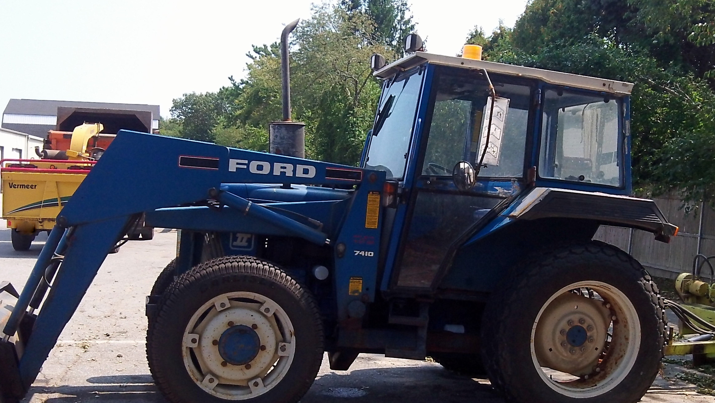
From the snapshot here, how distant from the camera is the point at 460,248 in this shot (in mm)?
5598

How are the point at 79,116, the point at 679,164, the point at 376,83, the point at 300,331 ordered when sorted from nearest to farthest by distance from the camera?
1. the point at 300,331
2. the point at 679,164
3. the point at 79,116
4. the point at 376,83

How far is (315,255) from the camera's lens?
19.0 feet

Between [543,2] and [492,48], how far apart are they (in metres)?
12.1

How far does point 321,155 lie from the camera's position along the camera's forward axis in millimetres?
21140

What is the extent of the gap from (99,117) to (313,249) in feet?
59.2

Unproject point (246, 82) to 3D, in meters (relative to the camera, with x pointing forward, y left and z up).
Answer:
(48.58, 6.50, 6.98)

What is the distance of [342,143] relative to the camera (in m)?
19.6

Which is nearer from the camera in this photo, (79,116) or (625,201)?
(625,201)

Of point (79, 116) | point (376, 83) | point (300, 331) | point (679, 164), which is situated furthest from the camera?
point (376, 83)

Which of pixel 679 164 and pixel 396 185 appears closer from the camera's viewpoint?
pixel 396 185

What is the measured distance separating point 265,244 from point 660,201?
11.9m

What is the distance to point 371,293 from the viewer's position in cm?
560

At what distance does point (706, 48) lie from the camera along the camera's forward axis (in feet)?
62.7

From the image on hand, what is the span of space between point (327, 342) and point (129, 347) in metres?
2.98

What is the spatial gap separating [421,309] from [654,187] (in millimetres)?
9649

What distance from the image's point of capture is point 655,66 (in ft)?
52.9

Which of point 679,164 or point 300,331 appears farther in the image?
point 679,164

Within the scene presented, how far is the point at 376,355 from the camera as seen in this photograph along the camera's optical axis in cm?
803

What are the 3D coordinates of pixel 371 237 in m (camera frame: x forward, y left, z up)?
(5.61, -0.10, -0.25)

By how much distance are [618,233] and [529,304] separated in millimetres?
12435

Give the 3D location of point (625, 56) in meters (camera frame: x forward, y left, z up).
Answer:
(16.41, -5.45, 2.94)

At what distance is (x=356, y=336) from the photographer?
561 centimetres
